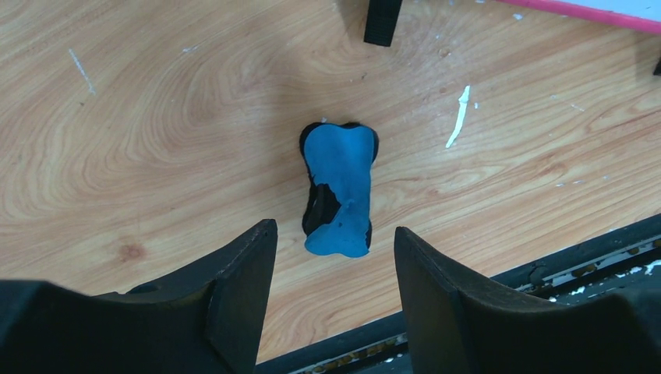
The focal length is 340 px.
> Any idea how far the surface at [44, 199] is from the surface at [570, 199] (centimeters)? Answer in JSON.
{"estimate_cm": 31.0}
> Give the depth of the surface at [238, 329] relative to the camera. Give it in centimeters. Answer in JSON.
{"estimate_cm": 9.4}
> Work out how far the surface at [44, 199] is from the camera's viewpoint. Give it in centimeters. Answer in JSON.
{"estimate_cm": 19.0}
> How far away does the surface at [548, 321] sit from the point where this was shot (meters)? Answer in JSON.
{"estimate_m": 0.044}
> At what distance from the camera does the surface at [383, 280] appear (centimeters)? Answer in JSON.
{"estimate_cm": 21.8}
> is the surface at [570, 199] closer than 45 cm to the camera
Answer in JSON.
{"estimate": true}
